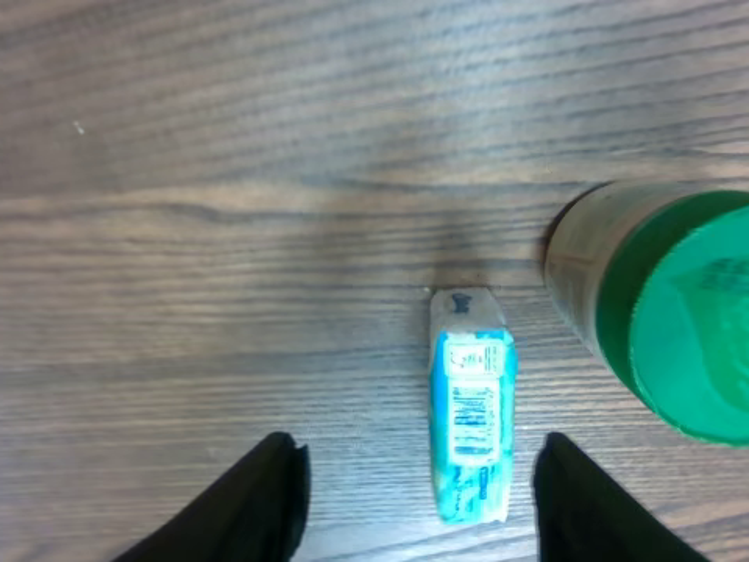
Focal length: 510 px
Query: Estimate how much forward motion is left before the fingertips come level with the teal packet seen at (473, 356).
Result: 6.5 cm
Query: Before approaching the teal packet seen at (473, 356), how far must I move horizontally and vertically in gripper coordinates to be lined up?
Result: right: 2.3 cm, down: 2.1 cm
